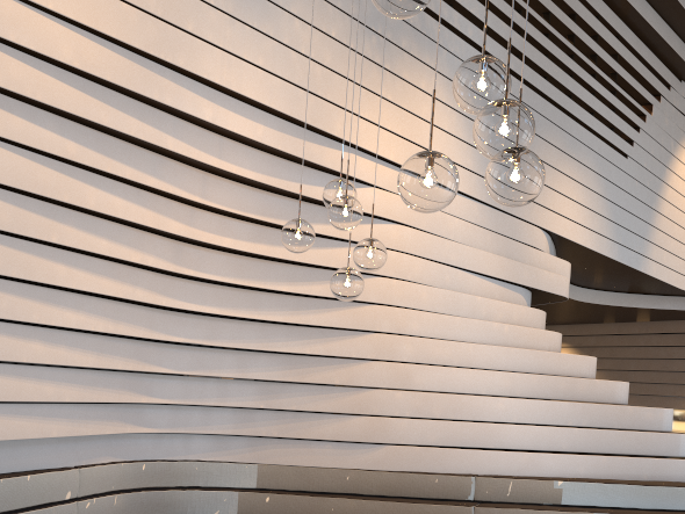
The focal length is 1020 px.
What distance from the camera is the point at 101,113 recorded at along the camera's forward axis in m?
4.64

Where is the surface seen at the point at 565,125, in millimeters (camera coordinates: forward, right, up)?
(9317, 1926, 1109)

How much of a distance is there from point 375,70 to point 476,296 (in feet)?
6.22

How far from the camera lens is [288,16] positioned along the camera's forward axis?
5.74 m

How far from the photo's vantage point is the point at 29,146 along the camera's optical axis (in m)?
4.34

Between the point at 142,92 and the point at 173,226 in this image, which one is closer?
the point at 142,92

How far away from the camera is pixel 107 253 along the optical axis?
491 centimetres

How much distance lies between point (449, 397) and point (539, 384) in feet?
2.78

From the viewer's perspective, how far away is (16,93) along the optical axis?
421cm

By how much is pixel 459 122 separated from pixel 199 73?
286 cm

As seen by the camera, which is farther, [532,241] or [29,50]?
[532,241]

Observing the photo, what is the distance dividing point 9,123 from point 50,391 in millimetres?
1319

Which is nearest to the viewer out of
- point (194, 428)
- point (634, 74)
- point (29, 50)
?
point (29, 50)

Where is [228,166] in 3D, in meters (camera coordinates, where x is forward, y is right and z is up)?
(5.49, -0.60, 0.47)

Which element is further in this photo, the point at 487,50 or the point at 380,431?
the point at 487,50

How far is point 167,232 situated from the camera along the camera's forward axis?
533cm

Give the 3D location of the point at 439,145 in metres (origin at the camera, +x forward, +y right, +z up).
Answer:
(7.26, 0.65, 0.75)

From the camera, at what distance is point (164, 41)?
16.0ft

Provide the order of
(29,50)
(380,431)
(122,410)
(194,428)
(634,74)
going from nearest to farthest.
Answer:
(29,50) → (122,410) → (194,428) → (380,431) → (634,74)

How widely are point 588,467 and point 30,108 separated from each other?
15.0ft

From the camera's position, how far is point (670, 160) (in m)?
12.1

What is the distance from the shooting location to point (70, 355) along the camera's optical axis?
4.88 metres

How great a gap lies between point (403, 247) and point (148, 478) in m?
2.25
